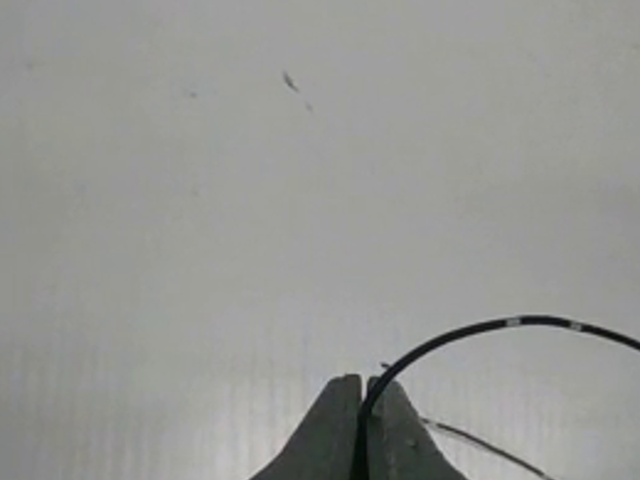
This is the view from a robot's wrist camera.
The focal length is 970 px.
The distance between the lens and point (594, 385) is 32.9 cm.
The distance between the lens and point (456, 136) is 33.8 cm.
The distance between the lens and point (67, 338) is 29.6 cm.
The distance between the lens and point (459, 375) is 32.0 cm.
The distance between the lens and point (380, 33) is 34.0 cm.
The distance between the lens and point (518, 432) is 32.0 cm.
